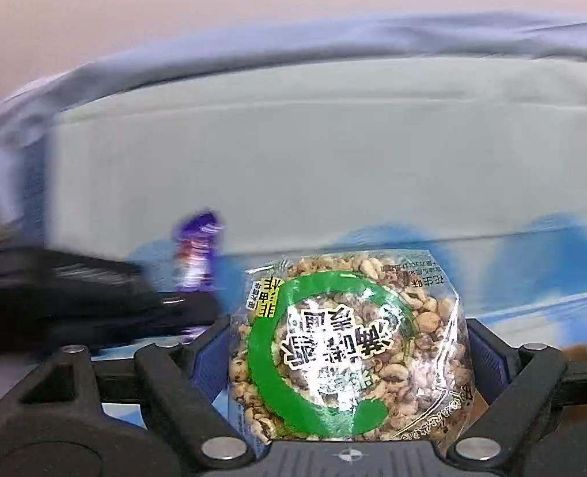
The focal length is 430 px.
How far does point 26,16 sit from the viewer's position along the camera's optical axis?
2.312 feet

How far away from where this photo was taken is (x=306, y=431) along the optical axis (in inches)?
3.78

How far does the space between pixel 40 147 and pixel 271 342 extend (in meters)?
0.722

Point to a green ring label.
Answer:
[348,343]

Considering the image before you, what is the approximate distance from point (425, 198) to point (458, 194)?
5.7 cm

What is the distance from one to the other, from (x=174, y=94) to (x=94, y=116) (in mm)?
146

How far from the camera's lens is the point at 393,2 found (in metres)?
0.716

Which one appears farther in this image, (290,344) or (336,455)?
(290,344)

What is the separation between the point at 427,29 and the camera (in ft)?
2.273

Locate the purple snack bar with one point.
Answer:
[198,253]

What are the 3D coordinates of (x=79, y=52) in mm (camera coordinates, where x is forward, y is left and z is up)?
(732, 444, 361)

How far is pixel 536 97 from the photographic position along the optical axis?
2.098 ft

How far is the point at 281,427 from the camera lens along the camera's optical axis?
98 millimetres

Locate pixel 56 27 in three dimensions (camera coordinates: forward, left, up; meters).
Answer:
(0.716, 0.507, 0.420)

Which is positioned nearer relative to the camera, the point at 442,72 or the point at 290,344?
the point at 290,344

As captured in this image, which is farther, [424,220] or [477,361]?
[424,220]

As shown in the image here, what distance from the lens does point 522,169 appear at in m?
0.647

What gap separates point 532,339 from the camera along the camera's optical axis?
0.618 metres

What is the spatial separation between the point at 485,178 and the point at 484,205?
4.5 centimetres
